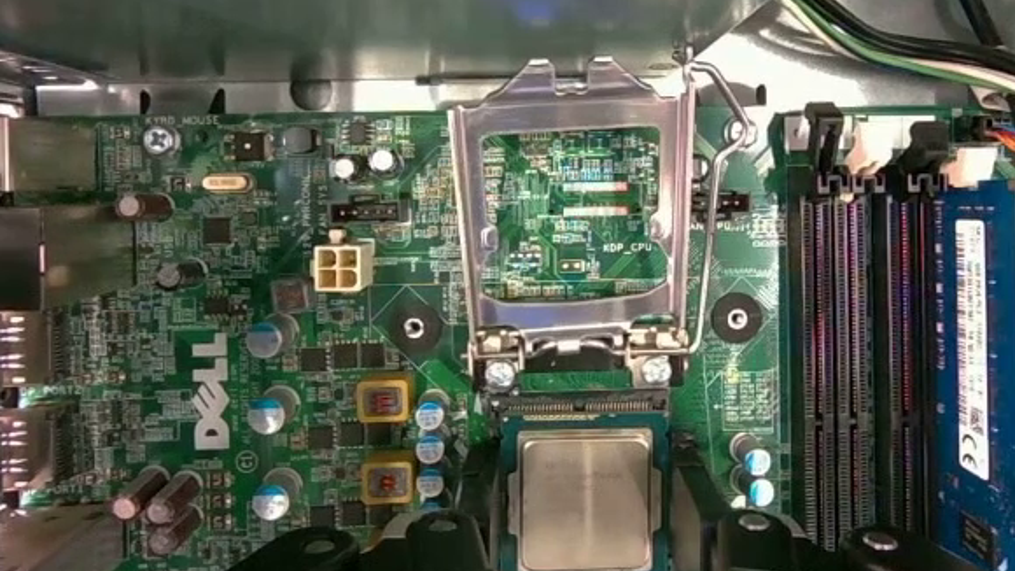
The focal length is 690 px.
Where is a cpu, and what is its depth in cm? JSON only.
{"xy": [581, 503], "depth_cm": 15.1}
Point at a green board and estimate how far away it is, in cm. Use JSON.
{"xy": [209, 291], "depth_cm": 15.6}
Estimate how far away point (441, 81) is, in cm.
16.5
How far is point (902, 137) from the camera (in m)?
0.153
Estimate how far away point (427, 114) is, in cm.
15.9
